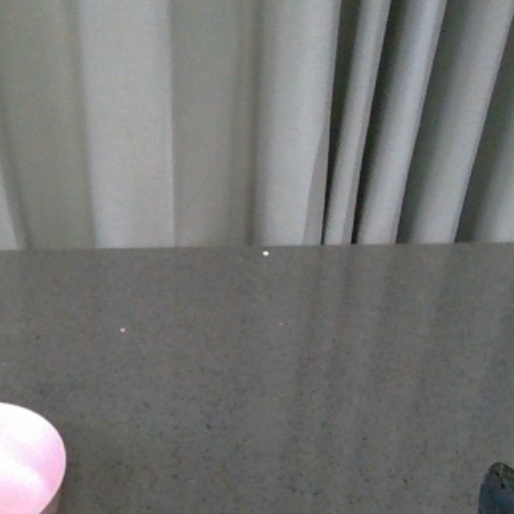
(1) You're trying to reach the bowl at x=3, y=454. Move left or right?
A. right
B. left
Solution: B. left
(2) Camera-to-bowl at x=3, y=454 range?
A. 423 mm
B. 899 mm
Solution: A. 423 mm
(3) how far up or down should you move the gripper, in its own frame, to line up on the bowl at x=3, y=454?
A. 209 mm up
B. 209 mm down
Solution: B. 209 mm down
